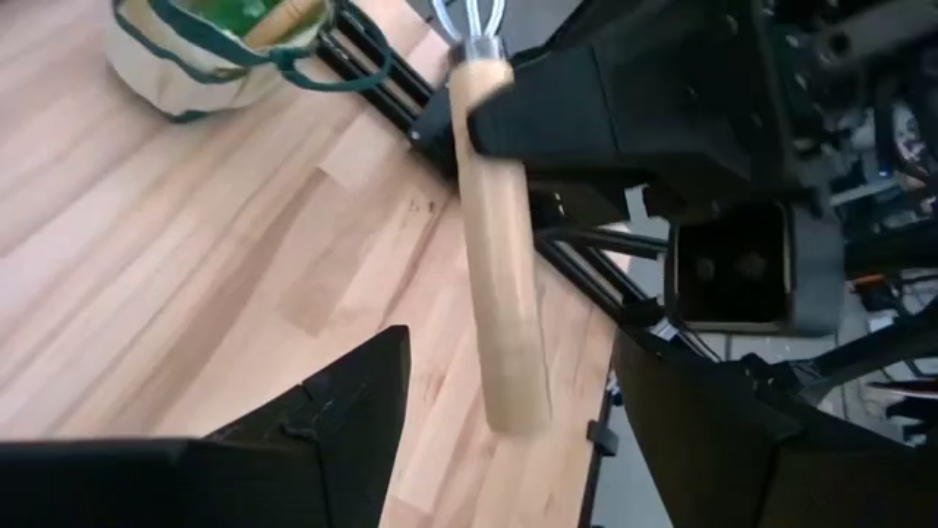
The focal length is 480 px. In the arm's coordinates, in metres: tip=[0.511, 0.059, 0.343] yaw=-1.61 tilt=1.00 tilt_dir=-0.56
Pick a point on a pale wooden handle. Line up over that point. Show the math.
Pale wooden handle: pixel (493, 184)
Going straight down, the gripper lands at: (495, 358)
Gap right in the picture ≈ -0.011 m
Gap up in the picture ≈ 0.040 m
Picture right, in the arm's axes = (cos(yaw), sin(yaw)) = (cos(-1.61), sin(-1.61)) = (-0.039, -0.999)
Picture up, in the arm's axes = (-sin(yaw), cos(yaw)) = (0.999, -0.039)
Move = gap right × picture right + gap up × picture up = -0.011 × (-0.039, -0.999) + 0.040 × (0.999, -0.039) = (0.040, 0.009) m
Target = tip + move = (0.511, 0.059) + (0.040, 0.009) = (0.551, 0.068) m
Distance to move = √(0.040² + 0.009²) = 0.041 m
Lined up before the move (within 0.02 m)? 0.041 ≥ 0.02, so no
